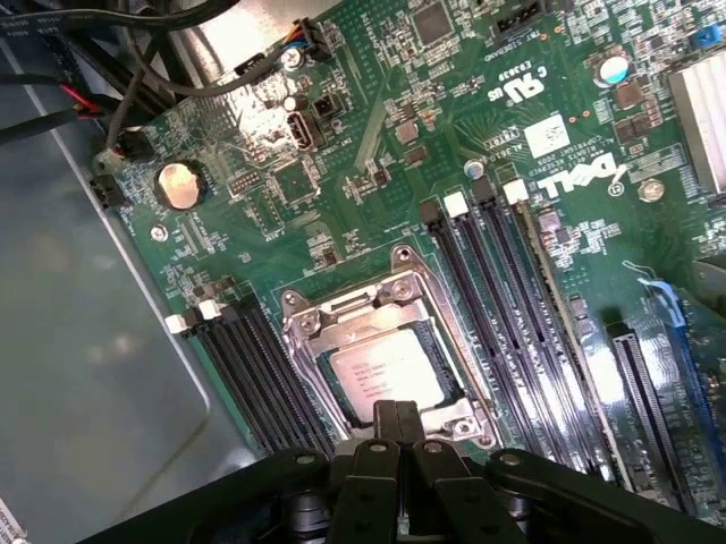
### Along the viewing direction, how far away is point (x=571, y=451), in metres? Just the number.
0.195

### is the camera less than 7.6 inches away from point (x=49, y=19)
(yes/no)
Yes.

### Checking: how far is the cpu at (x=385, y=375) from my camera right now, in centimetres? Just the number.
19.7

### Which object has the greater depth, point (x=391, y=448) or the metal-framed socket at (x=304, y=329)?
metal-framed socket at (x=304, y=329)

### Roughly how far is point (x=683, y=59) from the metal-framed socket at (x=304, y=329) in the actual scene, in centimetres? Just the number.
17.1

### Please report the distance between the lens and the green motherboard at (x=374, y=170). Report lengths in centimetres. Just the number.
17.9

